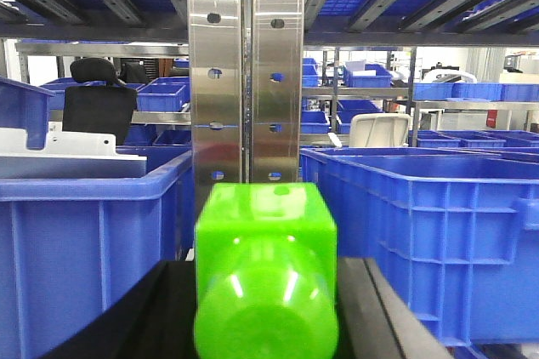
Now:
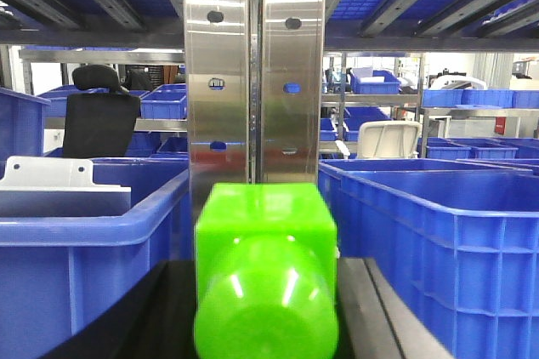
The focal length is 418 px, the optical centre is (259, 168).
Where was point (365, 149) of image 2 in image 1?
[357, 141]
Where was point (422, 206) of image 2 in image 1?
[387, 176]
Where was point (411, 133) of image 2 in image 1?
[401, 126]
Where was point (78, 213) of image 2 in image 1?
[104, 177]
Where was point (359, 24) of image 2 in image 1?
[346, 20]
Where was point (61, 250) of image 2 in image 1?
[92, 203]
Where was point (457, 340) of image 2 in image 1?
[412, 284]
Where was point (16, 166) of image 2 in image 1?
[54, 138]
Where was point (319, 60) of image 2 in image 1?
[299, 55]
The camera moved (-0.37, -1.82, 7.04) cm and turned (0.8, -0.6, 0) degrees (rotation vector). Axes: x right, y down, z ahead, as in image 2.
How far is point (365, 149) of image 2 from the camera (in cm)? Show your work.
In image 1: (357, 141)
Lens distortion: small
Corrected for the turn = (357, 141) rotated by (-0.8, 0.6, 0) degrees = (362, 147)
Shift in x = 362 − 365 = -3 px, too small to triangulate
Depth ≈ 266.0 cm
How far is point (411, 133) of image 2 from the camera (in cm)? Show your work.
In image 1: (401, 126)
Lens distortion: small
Corrected for the turn = (401, 126) rotated by (-0.8, 0.6, 0) degrees = (406, 132)
Shift in x = 406 − 411 = -5 px, too small to triangulate
Depth ≈ 265.6 cm
